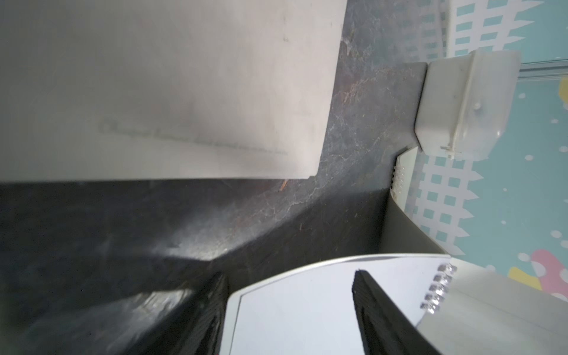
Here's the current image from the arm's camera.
**Question:** Range to the spot at pixel <479, 138>?
**Answer:** ~0.363 m

**Question:** How far apart are the spot at pixel <479, 138> and the spot at pixel <323, 115> in real space, point to point?
**Answer:** ~0.402 m

**Question:** What distance separates the spot at pixel <285, 155> from the camera?
**Answer:** ~0.113 m

**Question:** hey which is further back, the spot at pixel <181, 82> or the spot at pixel <323, 115>
**Answer:** The spot at pixel <323, 115>

**Question:** In this picture, how far from the camera is the spot at pixel <239, 19>?
**Answer:** ~0.080 m

**Question:** how far away is the spot at pixel <181, 82> from the spot at pixel <146, 315>
**Answer:** ~0.080 m

**Question:** For the spot at pixel <146, 315> and the spot at pixel <267, 177>, whose distance to the camera is larger?
**Answer:** The spot at pixel <267, 177>

**Question:** Q: distance between the spot at pixel <267, 177> and the spot at pixel <285, 155>?
**Answer:** ~0.016 m

